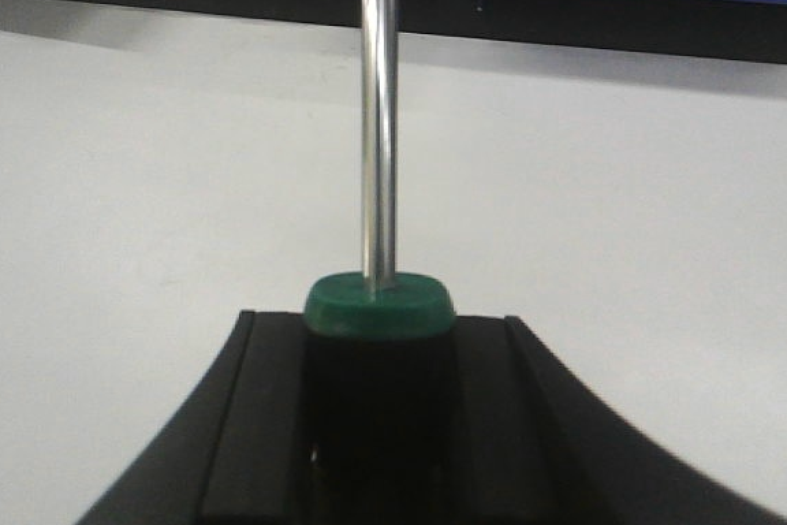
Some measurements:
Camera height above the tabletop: 45.3 cm
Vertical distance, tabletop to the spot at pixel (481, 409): 37.2 cm
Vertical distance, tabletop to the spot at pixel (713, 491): 38.1 cm
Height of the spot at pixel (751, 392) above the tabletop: 0.0 cm
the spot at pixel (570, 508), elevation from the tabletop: 37.9 cm
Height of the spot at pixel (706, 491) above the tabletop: 38.1 cm
